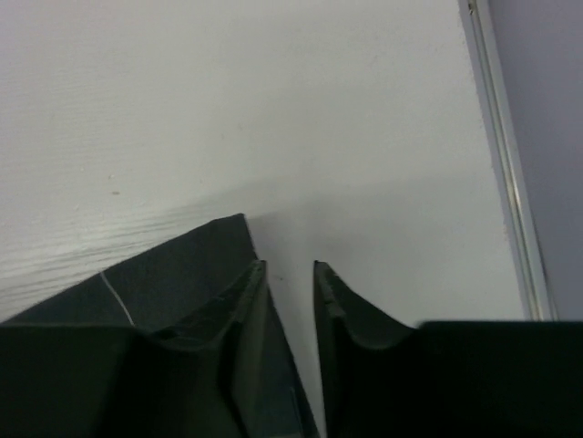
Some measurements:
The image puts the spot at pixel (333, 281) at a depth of 11.5 cm.
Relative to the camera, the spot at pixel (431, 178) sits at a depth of 26.5 cm.
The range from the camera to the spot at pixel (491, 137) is 28.0 cm.
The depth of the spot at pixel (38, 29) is 23.1 cm.
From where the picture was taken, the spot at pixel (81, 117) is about 23.0 cm away.
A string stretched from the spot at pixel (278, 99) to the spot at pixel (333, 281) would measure 17.2 cm.
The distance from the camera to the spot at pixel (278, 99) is 25.2 cm.
